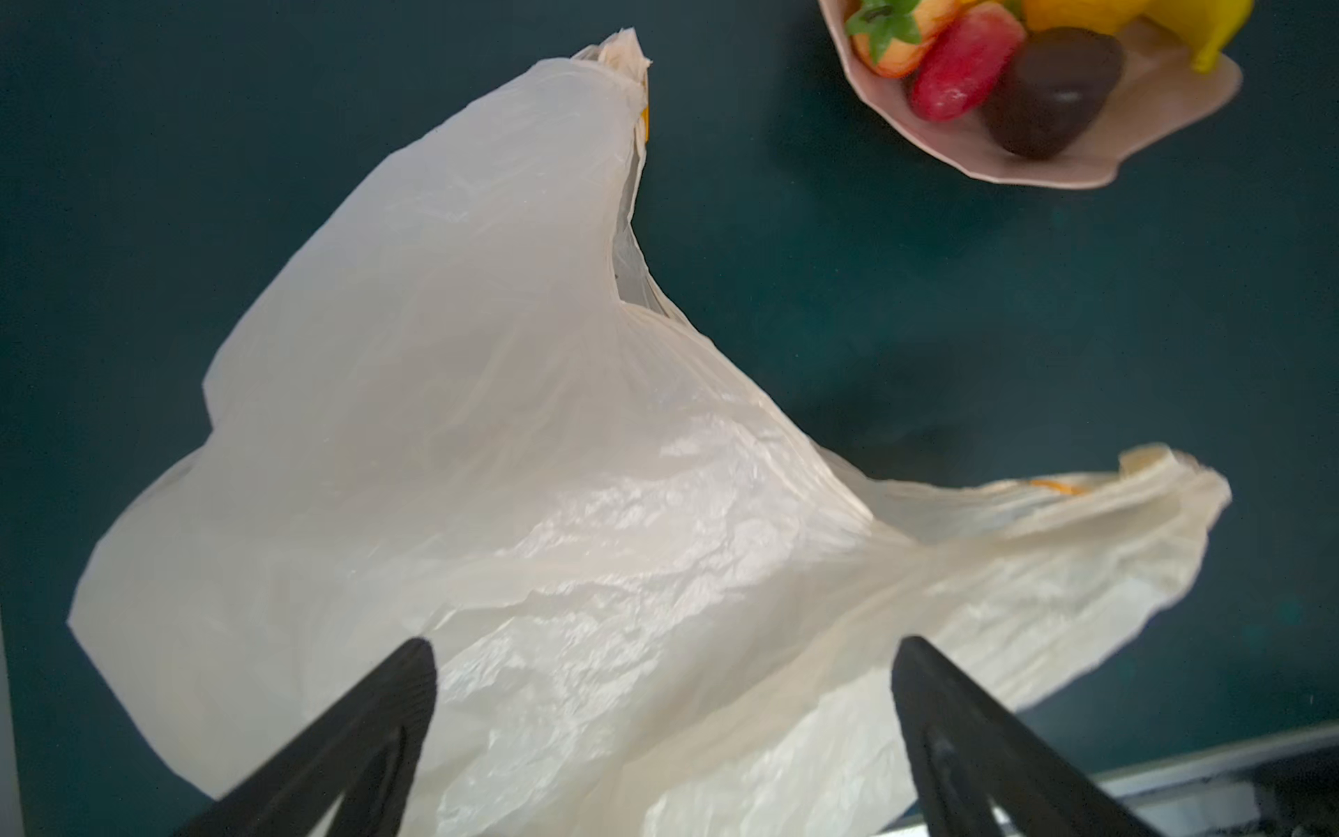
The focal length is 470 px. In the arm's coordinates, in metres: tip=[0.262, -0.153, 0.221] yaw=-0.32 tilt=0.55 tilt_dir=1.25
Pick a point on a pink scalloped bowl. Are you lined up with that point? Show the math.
Pink scalloped bowl: at (1164, 97)
Where the gripper would land: (658, 520)
Gap right in the image ≈ 0.295 m
Gap up in the image ≈ 0.231 m
Image right, in the arm's axes = (cos(yaw), sin(yaw)) = (cos(-0.32), sin(-0.32)) = (0.949, -0.315)
Image up, in the arm's axes = (-sin(yaw), cos(yaw)) = (0.315, 0.949)
Move = gap right × image right + gap up × image up = 0.295 × (0.949, -0.315) + 0.231 × (0.315, 0.949) = (0.353, 0.126) m
New position = tip + move = (0.262, -0.153) + (0.353, 0.126) = (0.615, -0.027) m
Distance to move = √(0.353² + 0.126²) = 0.375 m
Lined up (within 0.02 m)? 0.375 ≥ 0.02, so no
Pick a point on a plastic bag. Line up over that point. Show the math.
Plastic bag: at (741, 600)
Where the gripper would land: (658, 520)
Gap right in the image ≈ 0.039 m
Gap up in the image ≈ -0.022 m
Image right, in the arm's axes = (cos(yaw), sin(yaw)) = (cos(-0.32), sin(-0.32)) = (0.949, -0.315)
Image up, in the arm's axes = (-sin(yaw), cos(yaw)) = (0.315, 0.949)
Move = gap right × image right + gap up × image up = 0.039 × (0.949, -0.315) + (-0.022) × (0.315, 0.949) = (0.030, -0.033) m
New position = tip + move = (0.262, -0.153) + (0.030, -0.033) = (0.292, -0.186) m
Distance to move = √(0.030² + (-0.033)²) = 0.045 m
Lined up before the move (within 0.02 m)? 0.045 ≥ 0.02, so no
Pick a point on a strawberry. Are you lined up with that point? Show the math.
Strawberry: at (964, 65)
Where the gripper would land: (658, 520)
Gap right in the image ≈ 0.180 m
Gap up in the image ≈ 0.250 m
Image right, in the arm's axes = (cos(yaw), sin(yaw)) = (cos(-0.32), sin(-0.32)) = (0.949, -0.315)
Image up, in the arm's axes = (-sin(yaw), cos(yaw)) = (0.315, 0.949)
Move = gap right × image right + gap up × image up = 0.180 × (0.949, -0.315) + 0.250 × (0.315, 0.949) = (0.250, 0.181) m
New position = tip + move = (0.262, -0.153) + (0.250, 0.181) = (0.512, 0.028) m
Distance to move = √(0.250² + 0.181²) = 0.309 m
Lined up (within 0.02 m)? 0.309 ≥ 0.02, so no
